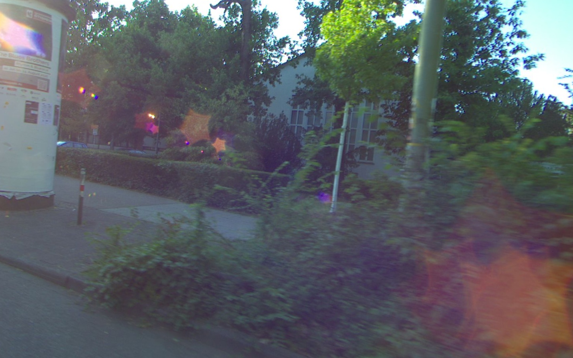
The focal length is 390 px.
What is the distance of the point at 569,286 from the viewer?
11.1 feet

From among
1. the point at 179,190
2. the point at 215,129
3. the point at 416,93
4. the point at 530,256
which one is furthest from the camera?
the point at 215,129

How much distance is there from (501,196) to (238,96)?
17.0m

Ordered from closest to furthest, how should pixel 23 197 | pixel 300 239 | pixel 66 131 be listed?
pixel 300 239, pixel 23 197, pixel 66 131

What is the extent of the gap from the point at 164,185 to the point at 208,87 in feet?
35.1

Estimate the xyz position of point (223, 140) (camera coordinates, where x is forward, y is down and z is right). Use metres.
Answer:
(16.51, -1.58, -2.68)

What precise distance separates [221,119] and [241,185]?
7506 mm

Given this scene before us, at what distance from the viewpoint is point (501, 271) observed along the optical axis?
8.99 ft

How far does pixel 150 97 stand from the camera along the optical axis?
65.3 feet

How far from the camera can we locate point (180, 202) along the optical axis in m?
11.3

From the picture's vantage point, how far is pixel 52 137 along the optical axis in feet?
25.2

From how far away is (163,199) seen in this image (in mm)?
11346

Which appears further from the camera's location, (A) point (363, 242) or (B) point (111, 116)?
(B) point (111, 116)

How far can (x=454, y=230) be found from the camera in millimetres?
3196

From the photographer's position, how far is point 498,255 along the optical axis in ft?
8.66

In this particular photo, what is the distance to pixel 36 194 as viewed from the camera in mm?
7435

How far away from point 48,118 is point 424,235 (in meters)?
7.33

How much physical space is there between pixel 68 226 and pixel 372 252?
5.24 meters

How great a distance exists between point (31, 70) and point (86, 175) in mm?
7582

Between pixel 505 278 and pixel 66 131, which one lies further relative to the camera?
pixel 66 131

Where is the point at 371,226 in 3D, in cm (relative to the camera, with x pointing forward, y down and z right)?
(472, 54, 99)

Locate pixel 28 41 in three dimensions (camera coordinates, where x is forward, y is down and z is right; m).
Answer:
(7.07, -2.52, -4.89)
